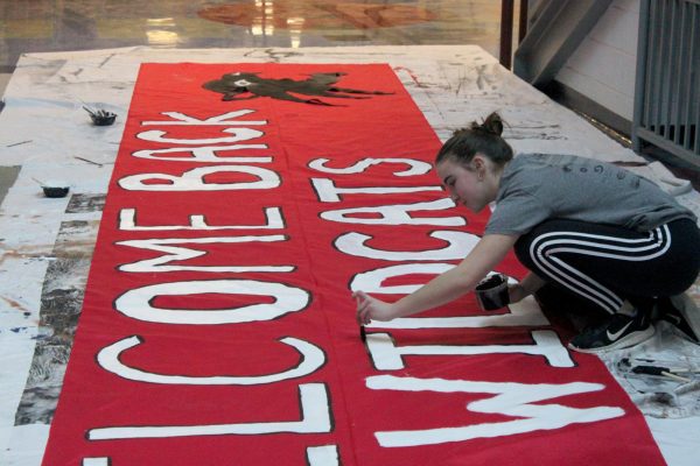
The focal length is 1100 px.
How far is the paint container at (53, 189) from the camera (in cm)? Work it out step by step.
Edges: (41, 189), (70, 189)
Real span across the line of sight ≈ 11.1 cm
Span in the image = 70 - 41 = 29 px
Distance from the camera = focal length * real span / span in the image = 1100 * 11.1 / 29 = 421.0 cm
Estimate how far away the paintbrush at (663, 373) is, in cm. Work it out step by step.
Edges: (631, 370), (689, 377)
Real span across the line of sight ≈ 14.9 cm
Span in the image = sqrt((689 - 631)^2 + (377 - 370)^2) = 58 px
Distance from the camera = focal length * real span / span in the image = 1100 * 14.9 / 58 = 282.6 cm
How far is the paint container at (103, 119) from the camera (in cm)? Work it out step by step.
Edges: (91, 122), (117, 115)
Real span across the line of sight ≈ 13.0 cm
Span in the image = sqrt((117 - 91)^2 + (122 - 115)^2) = 27 px
Distance from the camera = focal length * real span / span in the image = 1100 * 13.0 / 27 = 529.6 cm
